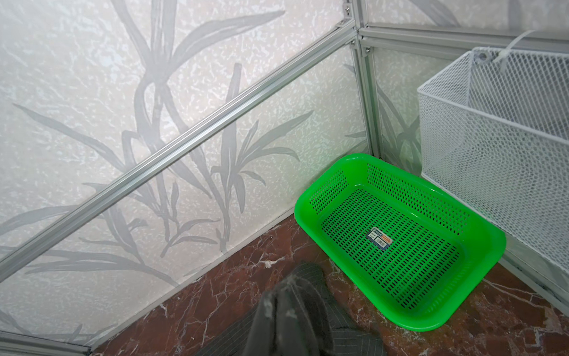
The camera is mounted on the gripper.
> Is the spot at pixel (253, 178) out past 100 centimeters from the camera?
No.
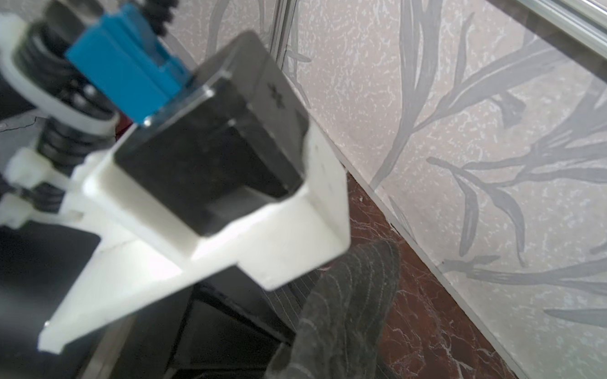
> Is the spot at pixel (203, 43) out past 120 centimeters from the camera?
No.
